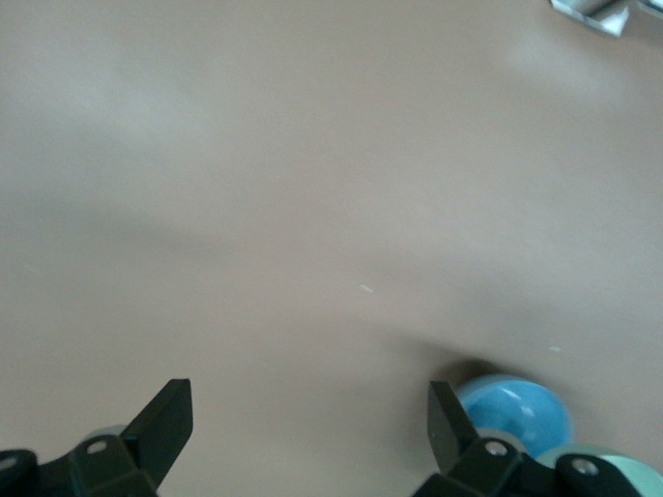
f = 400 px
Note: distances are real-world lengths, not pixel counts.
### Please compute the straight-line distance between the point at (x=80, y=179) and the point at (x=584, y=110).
52.2 cm

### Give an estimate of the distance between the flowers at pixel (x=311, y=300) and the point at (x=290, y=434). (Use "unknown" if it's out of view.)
unknown

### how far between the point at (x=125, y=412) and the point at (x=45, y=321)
12.6 cm

